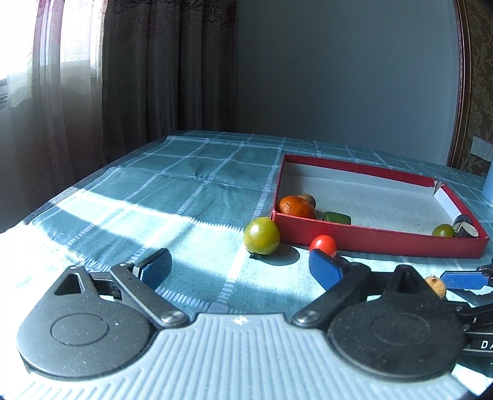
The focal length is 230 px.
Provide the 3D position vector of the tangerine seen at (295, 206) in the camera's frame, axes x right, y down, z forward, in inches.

2.2, 0.4, 9.0

